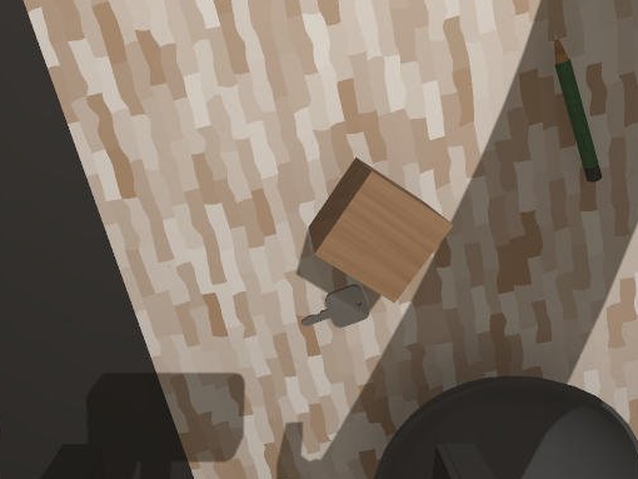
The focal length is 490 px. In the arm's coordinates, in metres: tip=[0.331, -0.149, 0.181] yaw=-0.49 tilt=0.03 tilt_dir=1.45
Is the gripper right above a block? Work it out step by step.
Block: pixel (377, 230)
Going straight down, the gripper lands at: (274, 227)
Offset right in the picture ≈ 0.056 m
Offset up in the picture ≈ 0.014 m
Picture right, in the arm's axes = (cos(yaw), sin(yaw)) = (cos(-0.49), sin(-0.49)) = (0.882, -0.471)
Picture up, in the arm's axes = (-sin(yaw), cos(yaw)) = (0.471, 0.882)
Move = offset right × picture right + offset up × picture up = 0.056 × (0.882, -0.471) + 0.014 × (0.471, 0.882) = (0.056, -0.014) m
Target = tip + move = (0.331, -0.149) + (0.056, -0.014) = (0.387, -0.163) m
Length of the move = √(0.056² + (-0.014)²) = 0.058 m
Lined up (within 0.02 m)? 0.058 ≥ 0.02, so no
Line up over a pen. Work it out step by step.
Pen: pixel (576, 113)
Going straight down, the gripper lands at: (274, 227)
Offset right in the picture ≈ 0.181 m
Offset up in the picture ≈ 0.076 m
Picture right, in the arm's axes = (cos(yaw), sin(yaw)) = (cos(-0.49), sin(-0.49)) = (0.882, -0.471)
Picture up, in the arm's axes = (-sin(yaw), cos(yaw)) = (0.471, 0.882)
Move = offset right × picture right + offset up × picture up = 0.181 × (0.882, -0.471) + 0.076 × (0.471, 0.882) = (0.195, -0.018) m
Target = tip + move = (0.331, -0.149) + (0.195, -0.018) = (0.526, -0.167) m
Length of the move = √(0.195² + (-0.018)²) = 0.196 m
Lined up before the move (within 0.02 m)? 0.196 ≥ 0.02, so no
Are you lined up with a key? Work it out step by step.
Key: pixel (342, 308)
Going straight down, the gripper lands at: (274, 227)
Offset right in the picture ≈ 0.046 m
Offset up in the picture ≈ -0.056 m
Picture right, in the arm's axes = (cos(yaw), sin(yaw)) = (cos(-0.49), sin(-0.49)) = (0.882, -0.471)
Picture up, in the arm's axes = (-sin(yaw), cos(yaw)) = (0.471, 0.882)
Move = offset right × picture right + offset up × picture up = 0.046 × (0.882, -0.471) + (-0.056) × (0.471, 0.882) = (0.014, -0.071) m
Target = tip + move = (0.331, -0.149) + (0.014, -0.071) = (0.345, -0.220) m
Length of the move = √(0.014² + (-0.071)²) = 0.072 m
Lined up (within 0.02 m)? 0.072 ≥ 0.02, so no
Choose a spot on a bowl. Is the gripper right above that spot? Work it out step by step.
Bowl: pixel (523, 447)
Going straight down, the gripper lands at: (274, 227)
Offset right in the picture ≈ 0.186 m
Offset up in the picture ≈ -0.167 m
Picture right, in the arm's axes = (cos(yaw), sin(yaw)) = (cos(-0.49), sin(-0.49)) = (0.882, -0.471)
Picture up, in the arm's axes = (-sin(yaw), cos(yaw)) = (0.471, 0.882)
Move = offset right × picture right + offset up × picture up = 0.186 × (0.882, -0.471) + (-0.167) × (0.471, 0.882) = (0.085, -0.235) m
Target = tip + move = (0.331, -0.149) + (0.085, -0.235) = (0.416, -0.384) m
Length of the move = √(0.085² + (-0.235)²) = 0.250 m
Lined up (within 0.02 m)? 0.250 ≥ 0.02, so no
